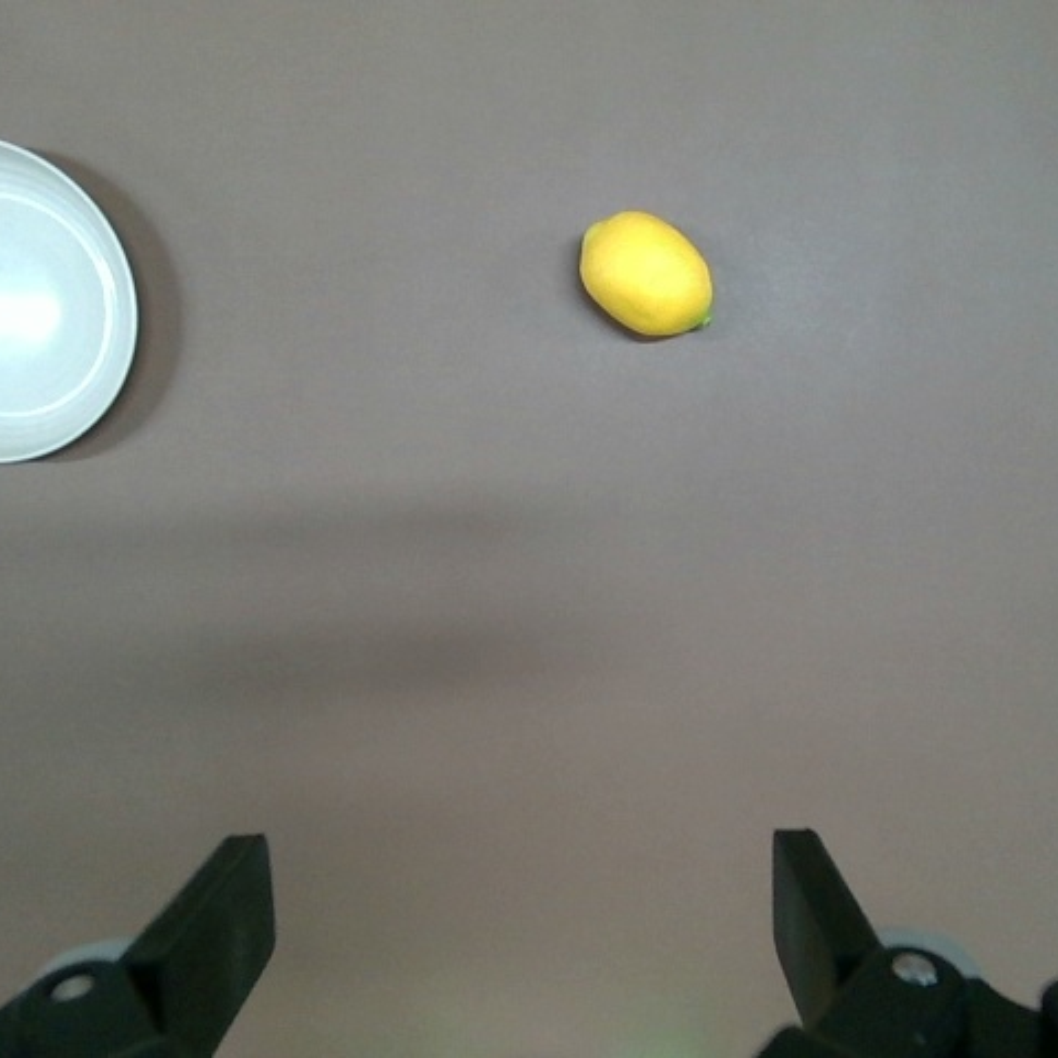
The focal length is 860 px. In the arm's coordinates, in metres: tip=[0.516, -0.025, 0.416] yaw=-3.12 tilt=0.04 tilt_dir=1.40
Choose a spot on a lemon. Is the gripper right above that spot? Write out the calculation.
Lemon: at (642, 270)
Where the gripper would land: (563, 522)
Offset right in the picture ≈ 0.050 m
Offset up in the picture ≈ 0.159 m
Picture right, in the arm's axes = (cos(yaw), sin(yaw)) = (cos(-3.12), sin(-3.12)) = (-1.000, -0.022)
Picture up, in the arm's axes = (-sin(yaw), cos(yaw)) = (0.022, -1.000)
Move = offset right × picture right + offset up × picture up = 0.050 × (-1.000, -0.022) + 0.159 × (0.022, -1.000) = (-0.047, -0.160) m
Goal = tip + move = (0.516, -0.025) + (-0.047, -0.160) = (0.469, -0.185) m
Length of the move = √((-0.047)² + (-0.160)²) = 0.167 m
Lined up (within 0.02 m)? 0.167 ≥ 0.02, so no
